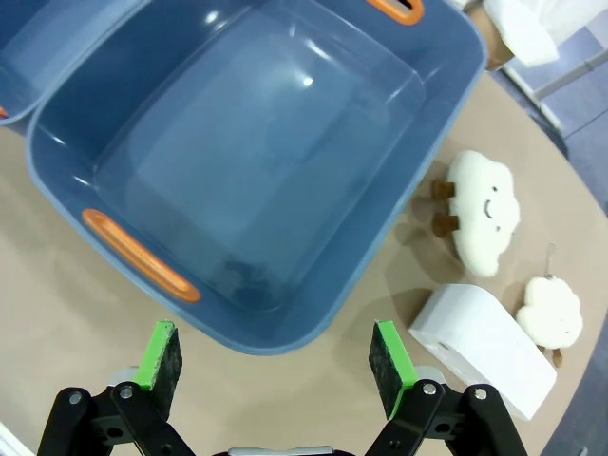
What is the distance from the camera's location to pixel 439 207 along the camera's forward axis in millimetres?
276

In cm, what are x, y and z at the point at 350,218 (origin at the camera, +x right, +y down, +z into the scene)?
(3.2, -1.1, 24.2)

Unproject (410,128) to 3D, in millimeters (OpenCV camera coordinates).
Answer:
(86, -86, 261)

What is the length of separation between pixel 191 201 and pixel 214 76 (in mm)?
105

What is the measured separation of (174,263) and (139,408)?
16.0 cm

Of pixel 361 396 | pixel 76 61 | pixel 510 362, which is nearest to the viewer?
pixel 76 61

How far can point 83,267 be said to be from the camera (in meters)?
0.226

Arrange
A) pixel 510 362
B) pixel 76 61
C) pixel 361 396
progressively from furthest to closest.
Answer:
pixel 361 396 → pixel 510 362 → pixel 76 61

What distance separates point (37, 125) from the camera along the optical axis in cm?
15.1

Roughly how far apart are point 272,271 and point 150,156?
127 mm

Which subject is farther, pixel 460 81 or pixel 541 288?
pixel 541 288

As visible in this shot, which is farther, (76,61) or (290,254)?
(290,254)

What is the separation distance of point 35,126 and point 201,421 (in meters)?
0.233

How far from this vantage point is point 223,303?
0.224 metres

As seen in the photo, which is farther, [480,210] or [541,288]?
[541,288]

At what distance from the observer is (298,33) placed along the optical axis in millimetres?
268

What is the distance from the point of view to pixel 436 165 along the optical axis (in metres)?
0.276

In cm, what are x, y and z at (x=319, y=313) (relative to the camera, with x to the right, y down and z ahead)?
(0.7, 3.8, 16.7)

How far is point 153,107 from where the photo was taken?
0.796 ft

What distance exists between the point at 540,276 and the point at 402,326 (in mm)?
164

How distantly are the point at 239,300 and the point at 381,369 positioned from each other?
0.141 metres

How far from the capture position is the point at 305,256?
0.813ft

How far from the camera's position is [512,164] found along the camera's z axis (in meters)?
0.294
